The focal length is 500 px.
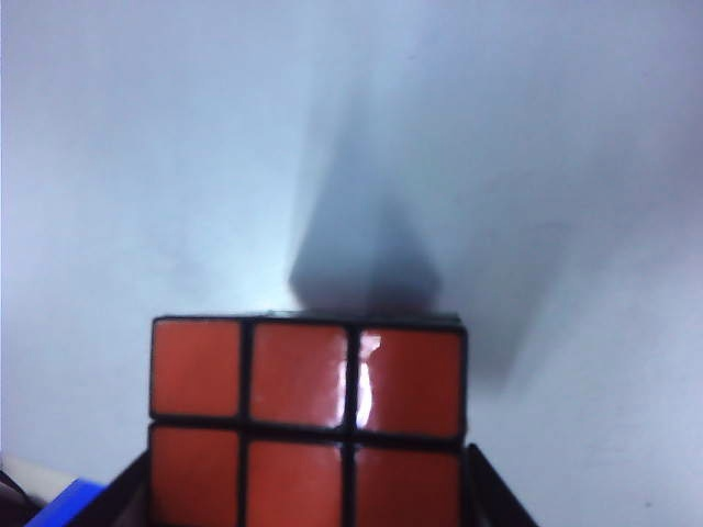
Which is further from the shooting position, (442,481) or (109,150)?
(109,150)

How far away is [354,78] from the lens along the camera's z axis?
12.8cm

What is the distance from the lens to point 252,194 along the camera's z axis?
14.7 cm

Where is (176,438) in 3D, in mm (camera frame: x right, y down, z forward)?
(-31, 30, 86)

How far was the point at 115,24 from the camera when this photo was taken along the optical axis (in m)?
0.136

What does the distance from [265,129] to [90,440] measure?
0.517ft

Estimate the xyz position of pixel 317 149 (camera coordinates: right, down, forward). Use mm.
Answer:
(-11, -31, 137)

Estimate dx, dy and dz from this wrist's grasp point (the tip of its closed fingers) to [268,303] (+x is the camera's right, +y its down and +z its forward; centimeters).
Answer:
(-2.0, -2.4, 6.6)

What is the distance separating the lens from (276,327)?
86 mm

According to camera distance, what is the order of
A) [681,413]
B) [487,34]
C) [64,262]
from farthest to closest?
[64,262] → [681,413] → [487,34]

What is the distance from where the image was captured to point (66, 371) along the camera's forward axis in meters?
0.195

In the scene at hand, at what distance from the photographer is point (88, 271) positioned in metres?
0.173

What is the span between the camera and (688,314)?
133 millimetres

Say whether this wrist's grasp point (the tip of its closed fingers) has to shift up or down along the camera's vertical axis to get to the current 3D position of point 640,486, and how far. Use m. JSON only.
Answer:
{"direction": "down", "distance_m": 0.034}

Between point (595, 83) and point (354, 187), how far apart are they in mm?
64

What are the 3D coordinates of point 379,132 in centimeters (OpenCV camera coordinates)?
(0.6, -3.4, 13.2)

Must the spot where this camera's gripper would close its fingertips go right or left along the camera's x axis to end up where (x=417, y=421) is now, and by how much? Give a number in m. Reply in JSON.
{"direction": "right", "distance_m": 0.019}

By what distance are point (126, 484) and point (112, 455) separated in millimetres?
149

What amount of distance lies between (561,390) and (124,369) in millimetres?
153

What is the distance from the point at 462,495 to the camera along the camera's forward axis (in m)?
0.081

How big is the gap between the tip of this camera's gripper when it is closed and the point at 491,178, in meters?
0.081

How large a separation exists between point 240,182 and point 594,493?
150 mm

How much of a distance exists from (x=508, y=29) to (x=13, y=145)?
151mm

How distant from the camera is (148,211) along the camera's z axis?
6.20 inches

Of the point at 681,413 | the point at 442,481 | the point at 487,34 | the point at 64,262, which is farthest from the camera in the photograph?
the point at 64,262

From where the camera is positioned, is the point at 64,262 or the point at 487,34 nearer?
the point at 487,34

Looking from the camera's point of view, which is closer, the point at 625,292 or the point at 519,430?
the point at 625,292
